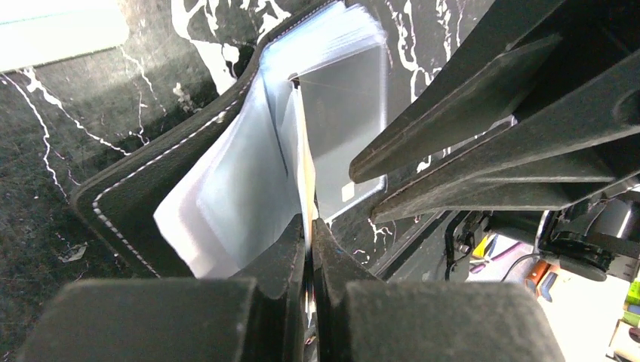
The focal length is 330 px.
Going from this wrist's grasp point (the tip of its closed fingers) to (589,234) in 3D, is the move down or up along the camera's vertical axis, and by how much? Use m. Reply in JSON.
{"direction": "down", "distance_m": 0.030}

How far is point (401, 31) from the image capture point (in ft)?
0.707

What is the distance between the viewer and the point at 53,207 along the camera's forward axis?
11.4 centimetres

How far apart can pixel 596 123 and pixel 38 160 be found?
0.164 metres

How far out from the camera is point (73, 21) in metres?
0.100

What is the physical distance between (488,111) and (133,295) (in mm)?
131

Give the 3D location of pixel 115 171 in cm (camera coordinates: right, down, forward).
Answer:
(-7.0, -0.4, 11.5)

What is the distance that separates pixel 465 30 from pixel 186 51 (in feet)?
0.783

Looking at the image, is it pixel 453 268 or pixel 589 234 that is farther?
pixel 453 268

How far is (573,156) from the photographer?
0.352 ft

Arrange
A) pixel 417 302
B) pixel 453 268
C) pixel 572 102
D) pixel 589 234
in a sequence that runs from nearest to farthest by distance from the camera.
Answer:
1. pixel 417 302
2. pixel 572 102
3. pixel 589 234
4. pixel 453 268

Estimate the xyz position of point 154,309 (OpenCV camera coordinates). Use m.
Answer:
(-0.016, 0.012, 0.032)

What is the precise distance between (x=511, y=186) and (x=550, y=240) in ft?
0.920

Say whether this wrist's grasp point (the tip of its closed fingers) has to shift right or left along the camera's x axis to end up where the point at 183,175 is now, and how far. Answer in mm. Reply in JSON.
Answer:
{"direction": "left", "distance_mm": 53}

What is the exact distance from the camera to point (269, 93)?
0.143m

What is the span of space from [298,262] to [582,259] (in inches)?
13.70

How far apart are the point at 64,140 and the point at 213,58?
0.210ft

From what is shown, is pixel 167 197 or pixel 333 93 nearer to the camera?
pixel 167 197

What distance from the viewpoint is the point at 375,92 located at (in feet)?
0.700

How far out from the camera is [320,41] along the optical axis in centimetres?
17.1

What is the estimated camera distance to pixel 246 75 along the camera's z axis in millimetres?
138

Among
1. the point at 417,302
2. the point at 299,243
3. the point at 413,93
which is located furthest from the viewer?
the point at 413,93

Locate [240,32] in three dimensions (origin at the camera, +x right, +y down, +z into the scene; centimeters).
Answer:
(-3.2, -6.7, 14.3)

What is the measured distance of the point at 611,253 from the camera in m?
0.292

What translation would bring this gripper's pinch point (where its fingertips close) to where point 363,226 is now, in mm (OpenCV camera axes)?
(39, 14, 93)

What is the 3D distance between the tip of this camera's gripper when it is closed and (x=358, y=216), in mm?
92

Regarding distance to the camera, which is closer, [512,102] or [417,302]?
[417,302]
